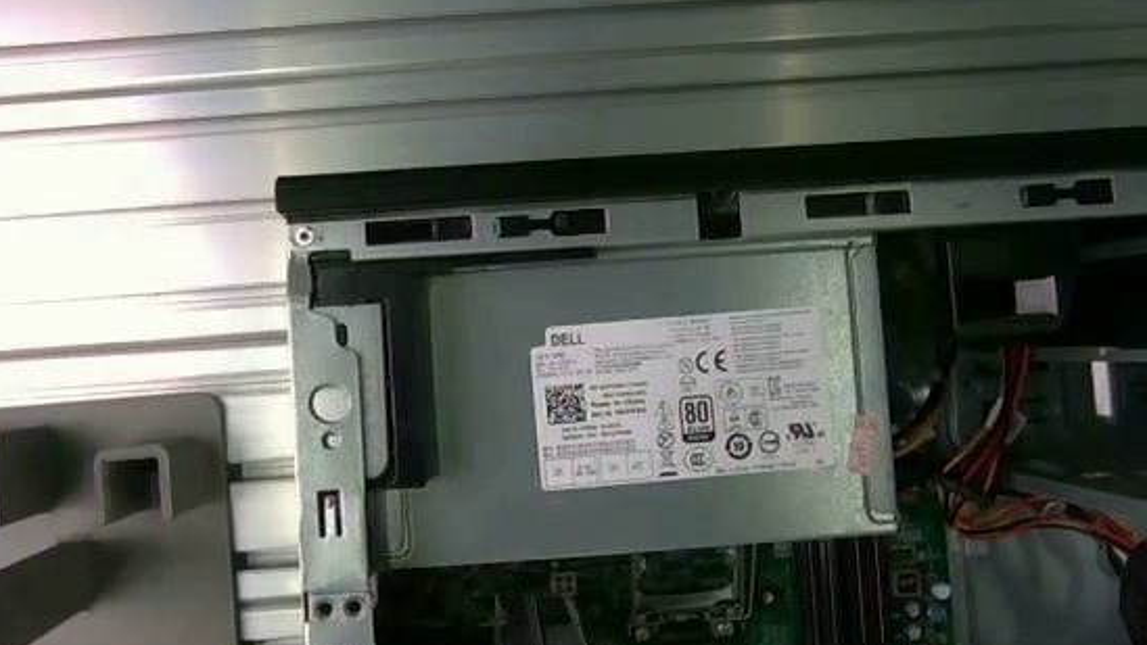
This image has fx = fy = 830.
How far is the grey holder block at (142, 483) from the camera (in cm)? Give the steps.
True size: about 5.0 cm
Edges: (97, 489), (213, 474)
Size in the image = sqrt((213 - 97)^2 + (489 - 474)^2) = 117 px
Distance from the camera = focal length * true size / size in the image = 830 * 5.0 / 117 = 35.5 cm
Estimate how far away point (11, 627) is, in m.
0.299
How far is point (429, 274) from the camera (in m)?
0.215
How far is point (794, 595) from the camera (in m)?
0.353
